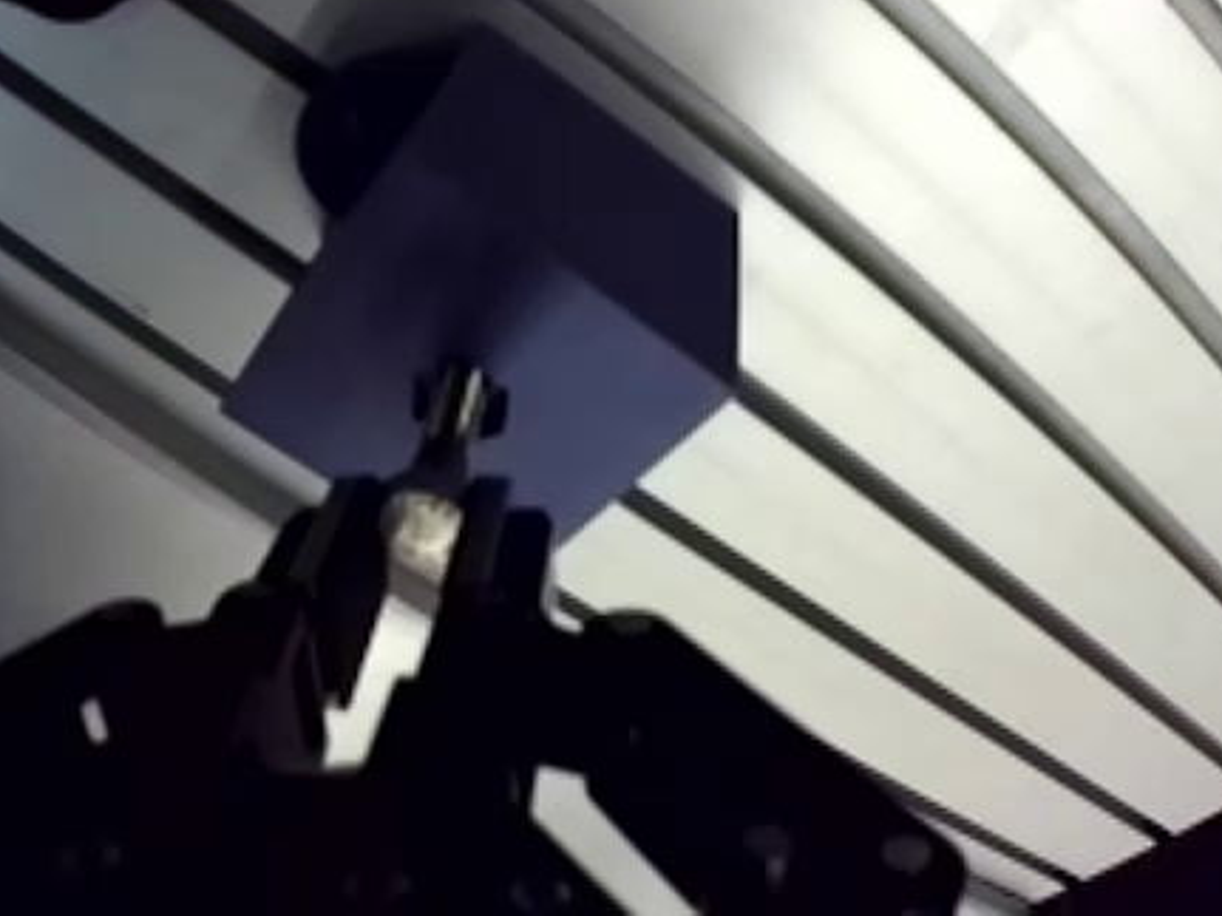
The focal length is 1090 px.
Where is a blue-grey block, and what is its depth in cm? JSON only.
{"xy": [525, 253], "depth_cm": 18.4}
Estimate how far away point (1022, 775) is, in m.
0.381
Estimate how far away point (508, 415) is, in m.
0.205
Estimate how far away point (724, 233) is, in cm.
23.8
